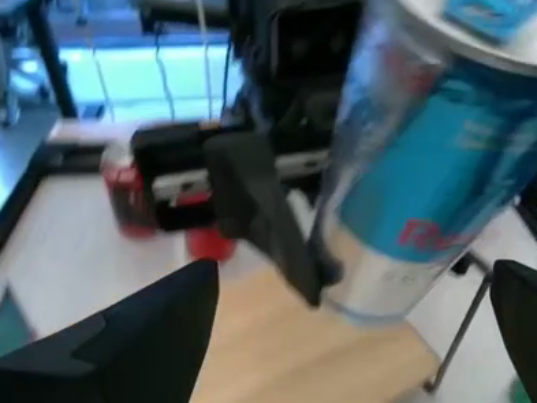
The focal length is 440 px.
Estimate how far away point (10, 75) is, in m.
2.521
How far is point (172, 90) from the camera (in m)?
2.394
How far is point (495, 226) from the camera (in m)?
0.636
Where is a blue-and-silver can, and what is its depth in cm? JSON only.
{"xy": [504, 38], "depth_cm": 7.6}
